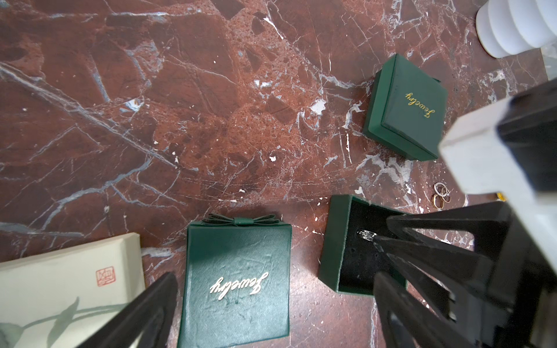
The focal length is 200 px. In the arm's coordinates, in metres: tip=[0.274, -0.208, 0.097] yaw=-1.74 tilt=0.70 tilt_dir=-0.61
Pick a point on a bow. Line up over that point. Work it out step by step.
Bow: at (215, 219)
Where the gripper would land: (249, 253)
Error right in the image ≈ -0.027 m
Error up in the image ≈ 0.025 m
Image right, in the arm's axes = (cos(yaw), sin(yaw)) = (cos(-1.74), sin(-1.74)) = (-0.168, -0.986)
Image up, in the arm's axes = (-sin(yaw), cos(yaw)) = (0.986, -0.168)
Move = error right × image right + error up × image up = -0.027 × (-0.168, -0.986) + 0.025 × (0.986, -0.168) = (0.029, 0.022) m
New position = tip + move = (0.274, -0.208) + (0.029, 0.022) = (0.303, -0.186) m
Length of the move = √(0.029² + 0.022²) = 0.036 m
Already lined up (within 0.02 m)? 0.036 ≥ 0.02, so no
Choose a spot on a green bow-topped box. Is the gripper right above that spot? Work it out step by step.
Green bow-topped box: at (236, 289)
Where the gripper would land: (249, 253)
Error right in the image ≈ -0.009 m
Error up in the image ≈ -0.025 m
Image right, in the arm's axes = (cos(yaw), sin(yaw)) = (cos(-1.74), sin(-1.74)) = (-0.168, -0.986)
Image up, in the arm's axes = (-sin(yaw), cos(yaw)) = (0.986, -0.168)
Move = error right × image right + error up × image up = -0.009 × (-0.168, -0.986) + (-0.025) × (0.986, -0.168) = (-0.023, 0.013) m
New position = tip + move = (0.274, -0.208) + (-0.023, 0.013) = (0.251, -0.195) m
Length of the move = √((-0.023)² + 0.013²) = 0.026 m
Lined up (within 0.02 m)? 0.026 ≥ 0.02, so no
